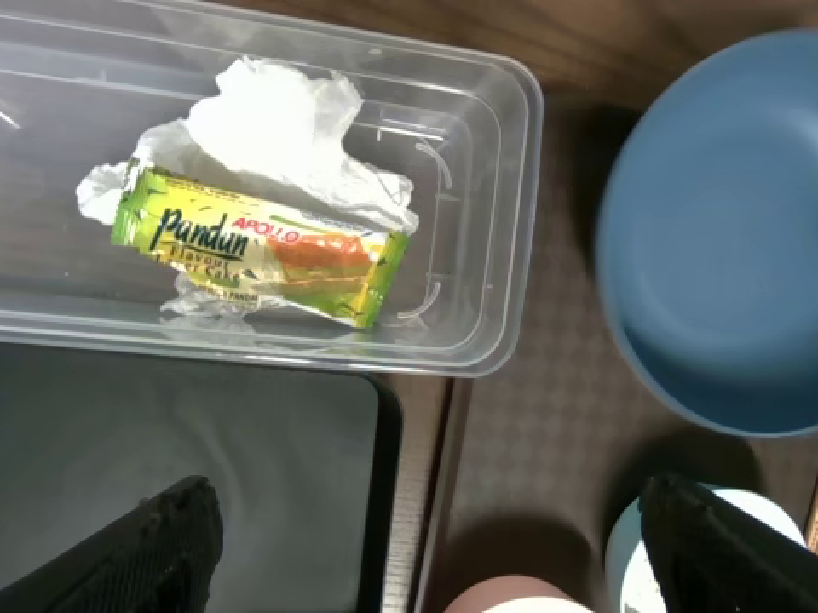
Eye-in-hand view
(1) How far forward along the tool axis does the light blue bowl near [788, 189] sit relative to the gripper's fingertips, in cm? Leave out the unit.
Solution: 25.9
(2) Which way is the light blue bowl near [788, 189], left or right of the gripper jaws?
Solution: right
